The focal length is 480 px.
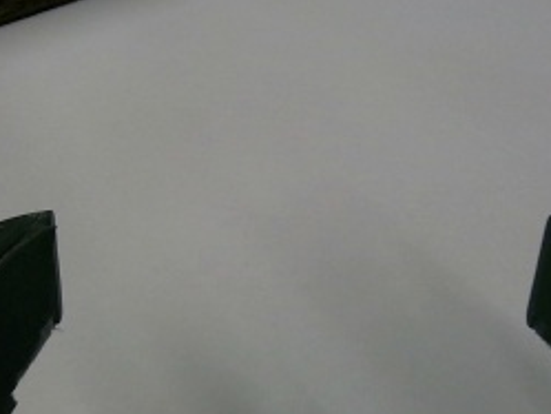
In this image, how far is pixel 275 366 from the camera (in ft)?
0.537

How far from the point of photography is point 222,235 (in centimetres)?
20.4

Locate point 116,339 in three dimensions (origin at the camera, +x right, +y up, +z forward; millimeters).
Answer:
(-58, -48, 173)

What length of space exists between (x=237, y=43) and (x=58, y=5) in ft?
0.541

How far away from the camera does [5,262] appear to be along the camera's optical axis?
6.8 cm

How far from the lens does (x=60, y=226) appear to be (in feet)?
0.695

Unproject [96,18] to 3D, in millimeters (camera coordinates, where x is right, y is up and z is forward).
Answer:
(-136, 143, 352)

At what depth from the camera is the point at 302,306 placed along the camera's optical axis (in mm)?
179

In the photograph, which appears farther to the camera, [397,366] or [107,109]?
[107,109]

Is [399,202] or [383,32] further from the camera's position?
[383,32]

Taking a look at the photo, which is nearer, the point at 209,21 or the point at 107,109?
the point at 107,109

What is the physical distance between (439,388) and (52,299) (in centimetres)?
12.4

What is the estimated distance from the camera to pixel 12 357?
0.229ft

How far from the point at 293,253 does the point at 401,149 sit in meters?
0.080

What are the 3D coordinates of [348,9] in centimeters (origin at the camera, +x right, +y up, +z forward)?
(5.1, 13.8, 33.5)

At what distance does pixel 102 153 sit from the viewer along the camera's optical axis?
244 millimetres

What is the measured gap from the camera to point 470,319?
172 mm

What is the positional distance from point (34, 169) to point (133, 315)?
4.36 inches

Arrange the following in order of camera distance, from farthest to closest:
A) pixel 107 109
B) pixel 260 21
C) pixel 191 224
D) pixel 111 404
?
pixel 260 21
pixel 107 109
pixel 191 224
pixel 111 404

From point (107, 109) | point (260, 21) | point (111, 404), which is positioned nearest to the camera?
point (111, 404)

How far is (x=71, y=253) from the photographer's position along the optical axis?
0.201 m

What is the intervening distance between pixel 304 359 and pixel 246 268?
0.142 ft

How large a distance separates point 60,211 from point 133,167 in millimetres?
41
